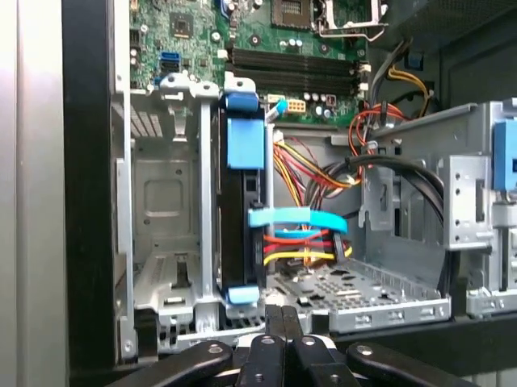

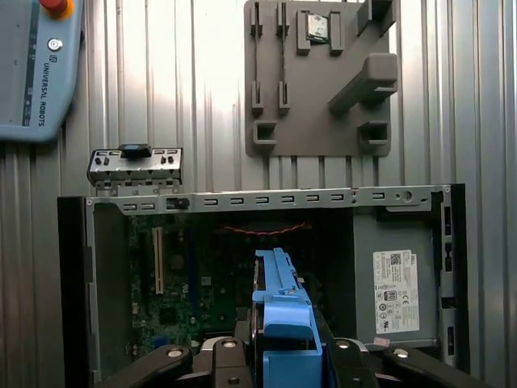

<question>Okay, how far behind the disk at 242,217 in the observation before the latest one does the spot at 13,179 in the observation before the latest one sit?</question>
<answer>11 centimeters</answer>
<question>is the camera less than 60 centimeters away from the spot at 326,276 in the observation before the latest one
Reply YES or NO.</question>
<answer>YES</answer>
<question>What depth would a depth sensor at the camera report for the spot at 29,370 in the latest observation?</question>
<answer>43 centimeters</answer>
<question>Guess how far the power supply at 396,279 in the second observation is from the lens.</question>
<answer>30 centimeters</answer>
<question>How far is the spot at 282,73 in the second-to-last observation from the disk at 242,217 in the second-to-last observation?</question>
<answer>20 centimeters</answer>
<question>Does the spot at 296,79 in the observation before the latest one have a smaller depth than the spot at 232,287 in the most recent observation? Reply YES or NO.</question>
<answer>YES</answer>
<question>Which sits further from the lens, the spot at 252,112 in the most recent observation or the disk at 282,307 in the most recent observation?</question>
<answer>the spot at 252,112 in the most recent observation</answer>
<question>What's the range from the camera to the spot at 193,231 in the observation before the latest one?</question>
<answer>32 centimeters</answer>
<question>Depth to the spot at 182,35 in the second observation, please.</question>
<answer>44 centimeters</answer>
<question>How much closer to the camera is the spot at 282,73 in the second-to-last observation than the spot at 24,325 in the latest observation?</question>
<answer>11 centimeters</answer>
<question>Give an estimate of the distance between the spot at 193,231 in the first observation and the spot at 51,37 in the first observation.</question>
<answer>22 centimeters</answer>
